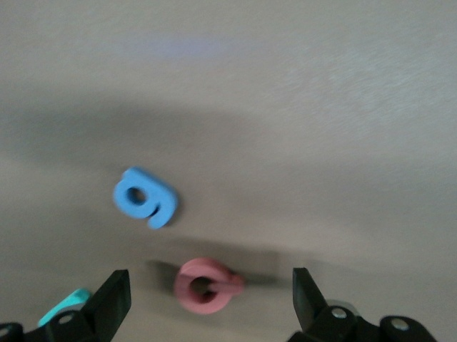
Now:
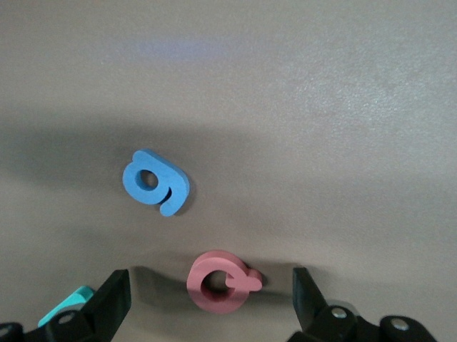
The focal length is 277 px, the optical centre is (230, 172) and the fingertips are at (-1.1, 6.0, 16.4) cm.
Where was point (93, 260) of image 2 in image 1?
[89, 265]
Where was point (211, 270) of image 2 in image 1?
[196, 277]
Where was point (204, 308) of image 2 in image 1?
[190, 311]
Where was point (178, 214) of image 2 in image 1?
[166, 226]
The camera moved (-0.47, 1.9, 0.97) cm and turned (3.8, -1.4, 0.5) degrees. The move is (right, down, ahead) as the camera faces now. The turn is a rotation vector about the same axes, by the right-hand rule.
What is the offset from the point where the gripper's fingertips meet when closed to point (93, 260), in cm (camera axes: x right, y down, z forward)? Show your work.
Match in image 1: (89, 265)
Lens distortion: small
Without the rotation = (89, 265) rotated by (-3.8, 1.4, -0.5) degrees = (95, 286)
Parallax in y = 286 - 260 = 26 px
Pixels from centre = 286 - 172 = 114 px
Depth = (focal length * move down - pixels from centre * move ahead) / parallax = (277 * 1.9 - 114 * 0.97) / 26 = (526.3 - 110.58) / 26 = 415.72 / 26 = 16.0 cm
Right of the camera = (x - centre x) * depth / focal length = (93 - 230) * 16.0 / 277 = -7.9 cm
Down from the camera = (y - centre y) * depth / focal length = (260 - 172) * 16.0 / 277 = 5.1 cm
From the fingertips = (right, down, depth) - fingertips = (-7.9, 5.1, 16.0) - (-1.1, 6.0, 16.4) = (-6.8, -0.9, -0.4) cm
Between the fingers? no
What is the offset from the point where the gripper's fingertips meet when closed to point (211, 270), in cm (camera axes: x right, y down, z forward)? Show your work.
Match in image 1: (196, 277)
Lens distortion: small
Without the rotation = (196, 277) rotated by (-3.8, 1.4, -0.5) degrees = (203, 299)
Parallax in y = 299 - 270 = 29 px
Pixels from centre = 299 - 172 = 127 px
Depth = (focal length * move down - pixels from centre * move ahead) / parallax = (277 * 1.9 - 127 * 0.97) / 29 = (526.3 - 123.19) / 29 = 403.11 / 29 = 13.9 cm
Right of the camera = (x - centre x) * depth / focal length = (211 - 230) * 13.9 / 277 = -1.0 cm
Down from the camera = (y - centre y) * depth / focal length = (270 - 172) * 13.9 / 277 = 4.9 cm
From the fingertips = (right, down, depth) - fingertips = (-1.0, 4.9, 13.9) - (-1.1, 6.0, 16.4) = (0.1, -1.1, -2.5) cm
Between the fingers? maybe
